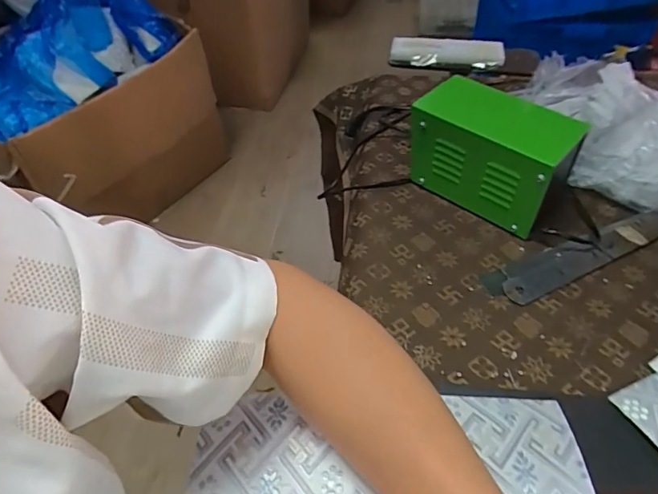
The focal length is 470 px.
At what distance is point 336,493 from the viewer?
31.1 centimetres

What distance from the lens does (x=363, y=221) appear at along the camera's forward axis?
527mm

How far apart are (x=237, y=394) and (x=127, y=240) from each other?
11.4 cm

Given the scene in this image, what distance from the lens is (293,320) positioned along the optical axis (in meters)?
0.300

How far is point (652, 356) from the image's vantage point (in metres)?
0.385

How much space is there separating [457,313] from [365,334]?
0.166 m

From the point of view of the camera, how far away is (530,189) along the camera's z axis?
448mm

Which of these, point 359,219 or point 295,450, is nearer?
point 295,450

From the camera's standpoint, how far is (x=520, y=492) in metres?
0.298

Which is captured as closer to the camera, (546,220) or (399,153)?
(546,220)

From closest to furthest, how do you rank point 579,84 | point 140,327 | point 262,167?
point 140,327 < point 579,84 < point 262,167

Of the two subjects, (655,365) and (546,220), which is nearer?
(655,365)

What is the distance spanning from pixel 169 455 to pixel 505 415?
3.194ft

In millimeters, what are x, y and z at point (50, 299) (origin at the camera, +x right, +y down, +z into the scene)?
(-124, 24, 222)

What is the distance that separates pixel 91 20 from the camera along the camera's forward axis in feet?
4.907

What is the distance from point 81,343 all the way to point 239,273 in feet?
0.311

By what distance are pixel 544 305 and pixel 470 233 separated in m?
0.108

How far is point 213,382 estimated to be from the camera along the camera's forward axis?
26.8cm

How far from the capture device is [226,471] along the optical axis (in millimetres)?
333

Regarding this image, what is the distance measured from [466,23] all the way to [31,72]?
2.061 m

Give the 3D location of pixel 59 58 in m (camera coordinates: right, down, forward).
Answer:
(-0.771, -0.544, 1.421)

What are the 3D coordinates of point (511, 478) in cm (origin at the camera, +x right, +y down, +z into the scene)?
(12.0, 15.2, 30.2)

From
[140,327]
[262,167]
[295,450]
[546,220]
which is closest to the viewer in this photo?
[140,327]
